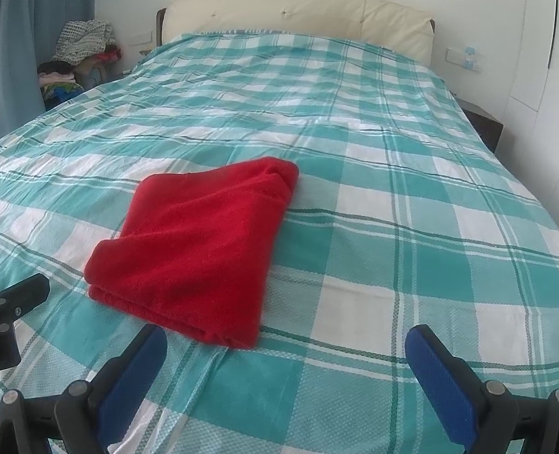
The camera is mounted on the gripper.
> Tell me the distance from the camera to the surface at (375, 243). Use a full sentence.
The surface at (375, 243) has a depth from the camera of 12.4 in.
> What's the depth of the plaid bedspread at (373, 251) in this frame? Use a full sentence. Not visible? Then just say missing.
From where the picture was taken, the plaid bedspread at (373, 251) is about 12.0 in away.
